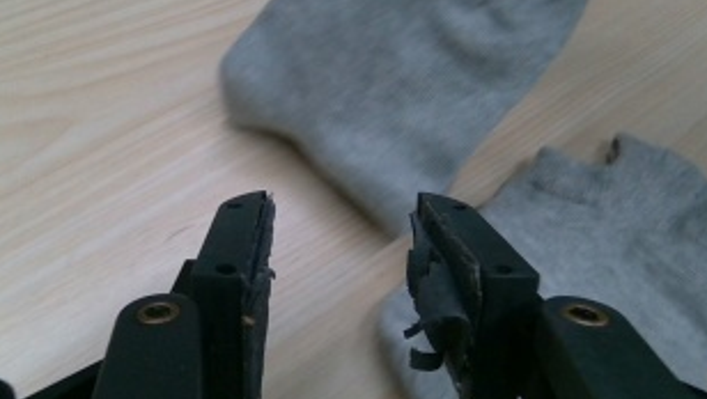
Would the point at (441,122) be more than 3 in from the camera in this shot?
yes
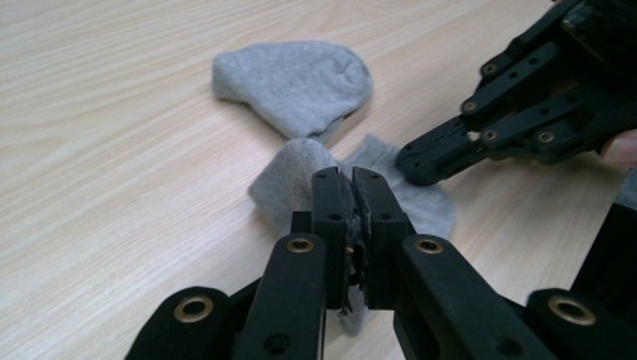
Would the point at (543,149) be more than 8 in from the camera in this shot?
no
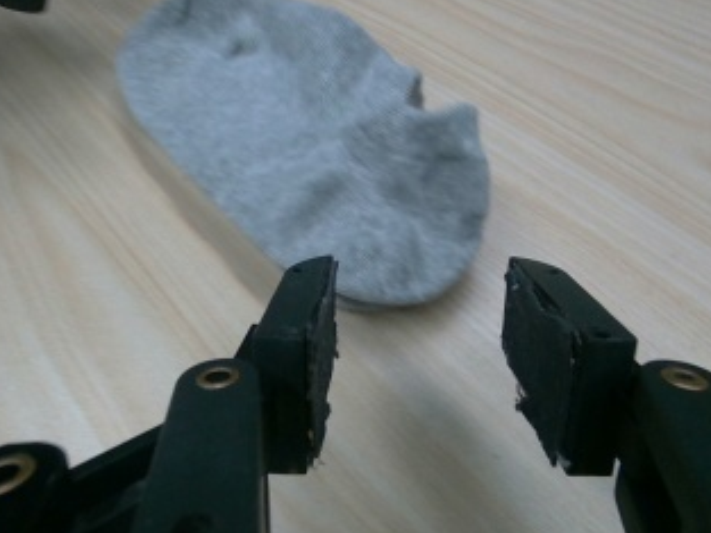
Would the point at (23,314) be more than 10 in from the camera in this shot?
no
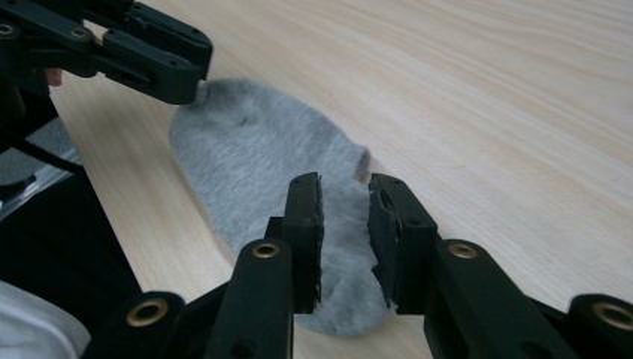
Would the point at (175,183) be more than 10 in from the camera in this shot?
no
